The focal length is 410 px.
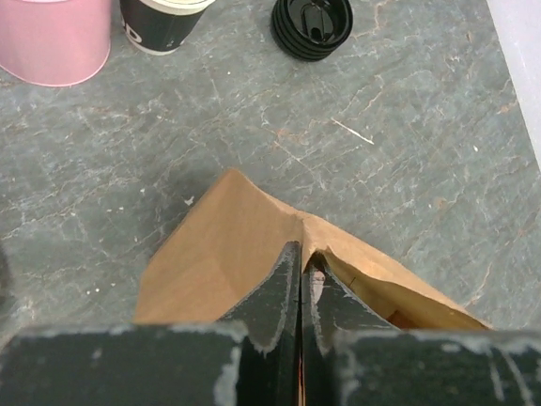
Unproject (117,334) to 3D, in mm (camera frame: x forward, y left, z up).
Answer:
(35, 13, -11)

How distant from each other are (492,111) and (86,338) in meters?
0.737

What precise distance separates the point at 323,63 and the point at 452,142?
0.236 meters

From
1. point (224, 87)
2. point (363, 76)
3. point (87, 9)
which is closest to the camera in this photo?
point (87, 9)

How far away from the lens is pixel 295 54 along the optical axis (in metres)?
0.487

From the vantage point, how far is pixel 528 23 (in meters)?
0.658

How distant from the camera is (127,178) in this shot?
40.9cm

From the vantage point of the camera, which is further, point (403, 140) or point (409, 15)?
point (409, 15)

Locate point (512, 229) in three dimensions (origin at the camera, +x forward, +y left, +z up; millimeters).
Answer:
(617, -388, -43)

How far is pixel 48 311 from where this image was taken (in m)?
0.367

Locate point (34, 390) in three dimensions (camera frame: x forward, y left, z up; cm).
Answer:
(3.2, 1.8, -1.4)

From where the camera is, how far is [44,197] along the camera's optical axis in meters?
0.380

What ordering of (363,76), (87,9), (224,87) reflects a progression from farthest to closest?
(363,76)
(224,87)
(87,9)

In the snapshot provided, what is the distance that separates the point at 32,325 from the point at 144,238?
0.376 feet

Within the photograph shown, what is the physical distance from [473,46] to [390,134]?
266mm

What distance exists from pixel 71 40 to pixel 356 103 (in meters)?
0.337

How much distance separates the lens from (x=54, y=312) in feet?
1.209

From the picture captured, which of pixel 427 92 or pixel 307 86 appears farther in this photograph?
pixel 427 92

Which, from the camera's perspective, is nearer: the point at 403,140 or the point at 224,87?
the point at 224,87

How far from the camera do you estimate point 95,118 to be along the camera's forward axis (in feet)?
1.332

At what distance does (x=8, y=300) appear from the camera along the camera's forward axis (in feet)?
1.175

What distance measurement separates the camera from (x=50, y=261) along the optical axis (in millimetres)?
374
